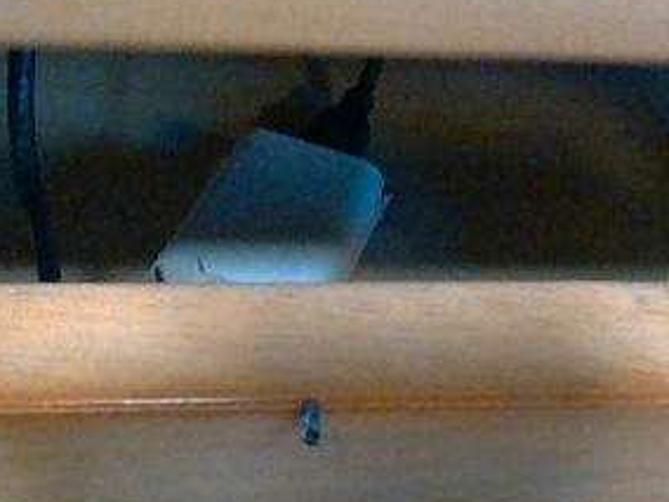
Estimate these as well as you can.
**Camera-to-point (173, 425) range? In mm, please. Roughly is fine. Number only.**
78

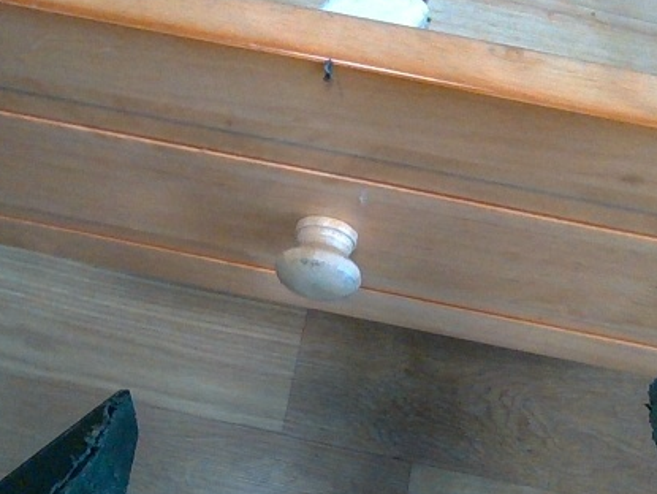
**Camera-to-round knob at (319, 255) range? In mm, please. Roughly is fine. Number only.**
173

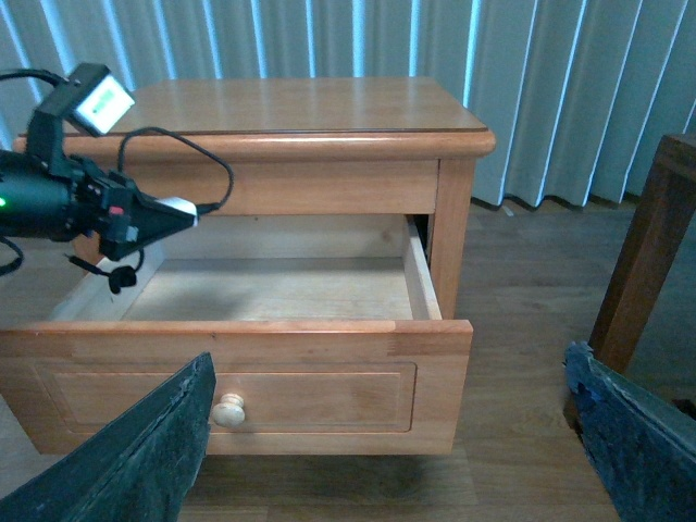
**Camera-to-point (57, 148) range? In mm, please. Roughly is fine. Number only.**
278

